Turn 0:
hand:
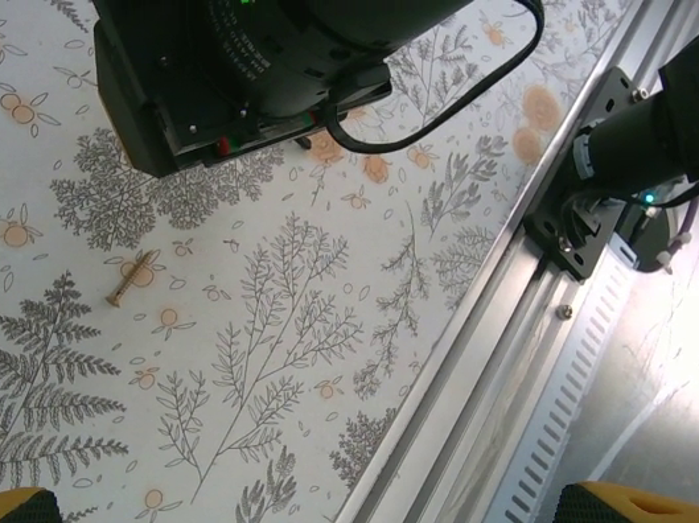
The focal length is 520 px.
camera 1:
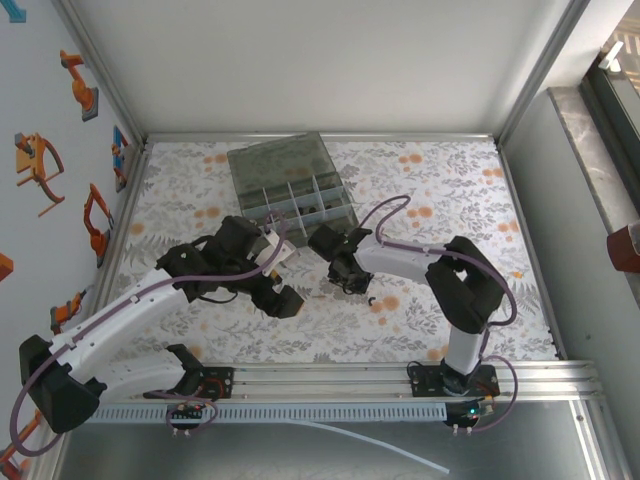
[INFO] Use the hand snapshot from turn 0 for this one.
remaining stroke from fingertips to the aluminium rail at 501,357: 23.9 cm
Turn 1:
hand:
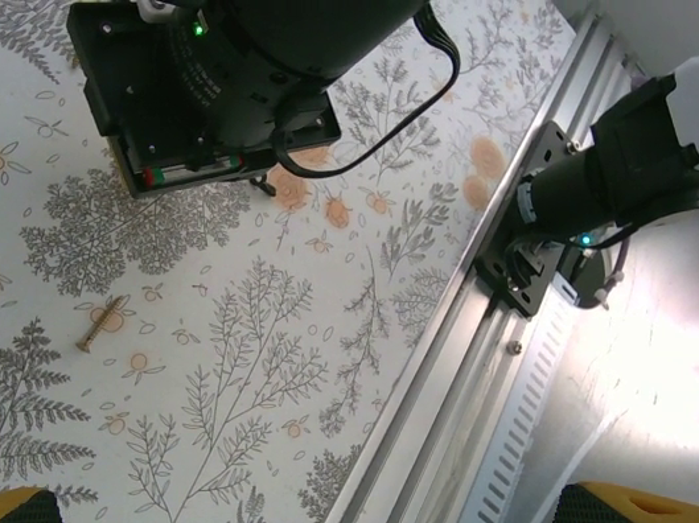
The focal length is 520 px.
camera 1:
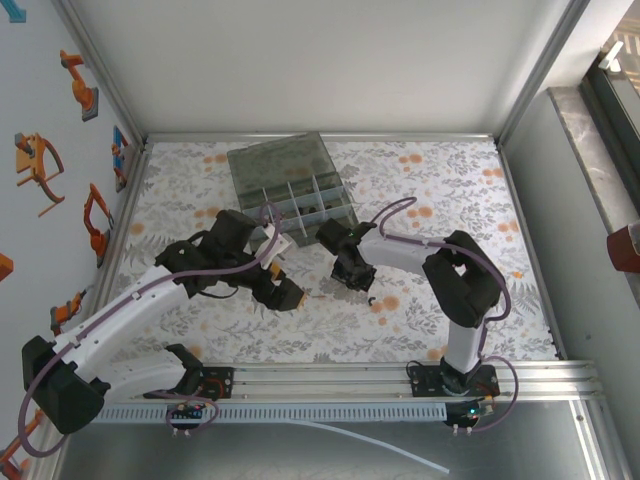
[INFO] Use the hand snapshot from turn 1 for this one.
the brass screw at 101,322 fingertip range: 19.8 cm
